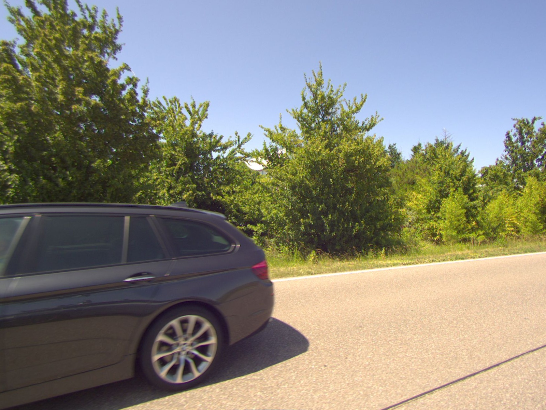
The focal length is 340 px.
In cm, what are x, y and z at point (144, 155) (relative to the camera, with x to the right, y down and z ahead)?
(-370, -135, 966)

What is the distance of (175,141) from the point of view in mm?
16087

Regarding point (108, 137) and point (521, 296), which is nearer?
point (521, 296)

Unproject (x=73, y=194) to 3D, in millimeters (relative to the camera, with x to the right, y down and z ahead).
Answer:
(-5216, -253, 8756)

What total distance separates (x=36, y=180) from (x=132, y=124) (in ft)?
8.79

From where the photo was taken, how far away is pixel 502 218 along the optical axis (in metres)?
22.2

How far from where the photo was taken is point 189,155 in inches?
643

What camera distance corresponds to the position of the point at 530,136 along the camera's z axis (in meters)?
24.4

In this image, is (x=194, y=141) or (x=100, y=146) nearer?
(x=100, y=146)

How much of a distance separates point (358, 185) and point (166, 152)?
7955 millimetres

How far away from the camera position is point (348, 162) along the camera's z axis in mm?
12787

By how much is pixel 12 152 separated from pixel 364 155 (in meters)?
11.4

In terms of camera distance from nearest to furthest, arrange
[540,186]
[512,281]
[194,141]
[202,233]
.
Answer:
1. [202,233]
2. [512,281]
3. [194,141]
4. [540,186]

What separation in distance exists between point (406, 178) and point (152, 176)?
16317mm

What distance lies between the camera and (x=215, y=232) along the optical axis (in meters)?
3.18

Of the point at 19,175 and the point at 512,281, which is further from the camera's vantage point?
the point at 19,175

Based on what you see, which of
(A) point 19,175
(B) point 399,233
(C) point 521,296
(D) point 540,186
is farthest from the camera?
(D) point 540,186

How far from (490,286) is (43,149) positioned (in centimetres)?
1022

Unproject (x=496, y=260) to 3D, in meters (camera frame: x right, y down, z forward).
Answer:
(6.51, 1.56, 9.79)

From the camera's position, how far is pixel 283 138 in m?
14.4

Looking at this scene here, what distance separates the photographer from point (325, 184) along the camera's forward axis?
1312 centimetres

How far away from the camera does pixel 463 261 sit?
9.55 metres

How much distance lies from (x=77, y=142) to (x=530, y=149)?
28289mm
